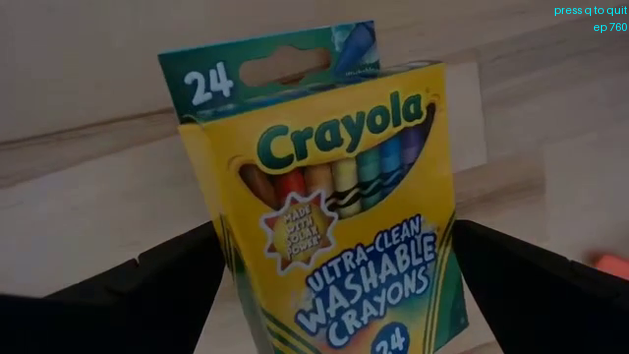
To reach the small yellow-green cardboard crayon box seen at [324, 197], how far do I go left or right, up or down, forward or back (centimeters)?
0.8 to the left, 2.5 up, 2.6 back
